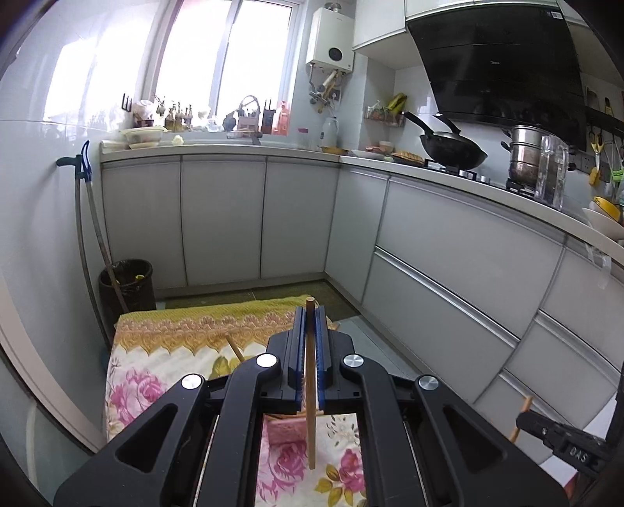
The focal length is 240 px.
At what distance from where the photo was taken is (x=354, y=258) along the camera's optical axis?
1.207 m

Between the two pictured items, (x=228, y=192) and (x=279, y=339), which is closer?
(x=279, y=339)

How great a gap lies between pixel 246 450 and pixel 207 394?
0.029 metres

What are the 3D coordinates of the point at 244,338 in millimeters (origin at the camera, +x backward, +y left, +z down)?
(-568, 172, 211)

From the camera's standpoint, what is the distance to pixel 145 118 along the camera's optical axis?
1.070m

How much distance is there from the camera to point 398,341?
3.135ft

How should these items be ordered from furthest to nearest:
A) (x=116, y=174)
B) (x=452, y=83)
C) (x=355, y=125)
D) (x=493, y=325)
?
(x=355, y=125)
(x=452, y=83)
(x=116, y=174)
(x=493, y=325)

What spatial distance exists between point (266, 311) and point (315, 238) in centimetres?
75.1

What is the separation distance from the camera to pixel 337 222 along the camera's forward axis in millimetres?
1310

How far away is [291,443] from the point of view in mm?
331

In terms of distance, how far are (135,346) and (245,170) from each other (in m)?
0.861

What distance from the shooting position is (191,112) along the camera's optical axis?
4.135 feet

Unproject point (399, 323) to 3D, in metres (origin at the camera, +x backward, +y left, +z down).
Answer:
(-0.945, -0.372, 0.291)

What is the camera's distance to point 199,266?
1.112 meters

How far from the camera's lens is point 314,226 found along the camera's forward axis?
1327 millimetres

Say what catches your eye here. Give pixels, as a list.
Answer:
- window [218,58]

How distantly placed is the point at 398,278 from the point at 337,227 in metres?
0.503

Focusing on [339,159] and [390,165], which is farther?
[339,159]
